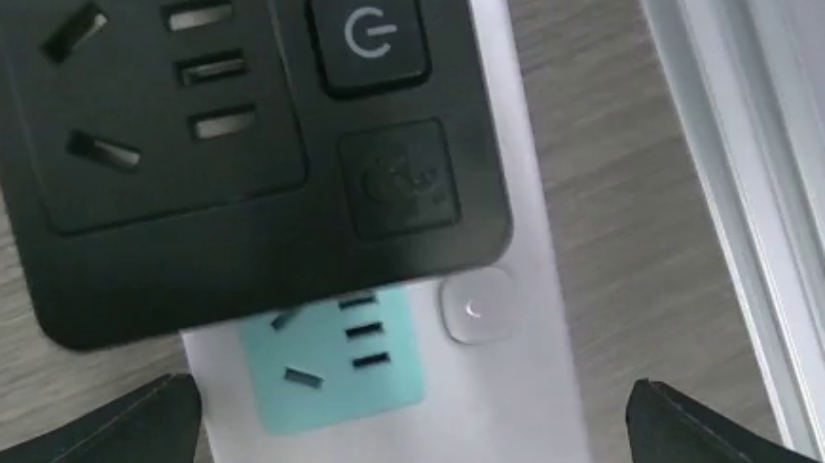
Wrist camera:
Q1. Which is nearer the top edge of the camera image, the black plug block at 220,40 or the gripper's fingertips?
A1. The black plug block at 220,40.

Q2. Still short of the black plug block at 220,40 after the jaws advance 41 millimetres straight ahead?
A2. No.

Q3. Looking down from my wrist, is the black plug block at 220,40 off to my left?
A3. Yes.

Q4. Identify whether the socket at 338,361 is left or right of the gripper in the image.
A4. Left.

